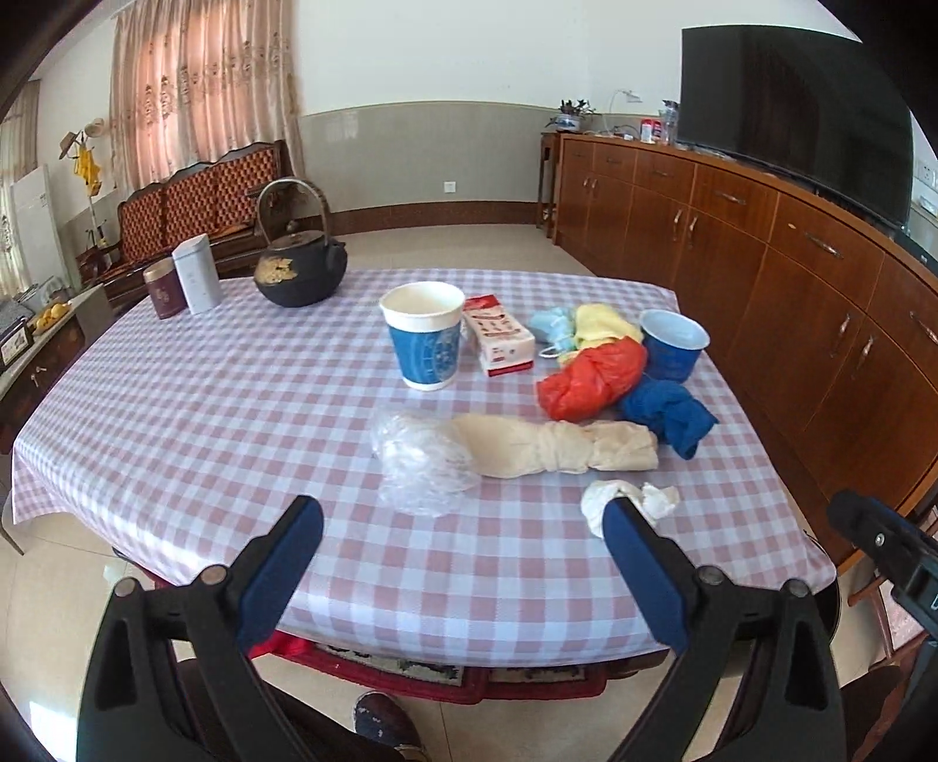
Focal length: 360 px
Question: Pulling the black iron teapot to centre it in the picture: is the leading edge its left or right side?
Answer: Right.

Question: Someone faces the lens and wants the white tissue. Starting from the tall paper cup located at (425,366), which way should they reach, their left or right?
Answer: Left.

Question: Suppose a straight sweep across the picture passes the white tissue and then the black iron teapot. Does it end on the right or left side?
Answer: Left.

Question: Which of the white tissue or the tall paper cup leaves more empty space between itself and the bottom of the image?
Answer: The tall paper cup.

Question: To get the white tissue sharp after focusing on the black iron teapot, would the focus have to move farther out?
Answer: No.

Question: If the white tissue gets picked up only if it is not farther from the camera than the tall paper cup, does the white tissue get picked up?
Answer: Yes.

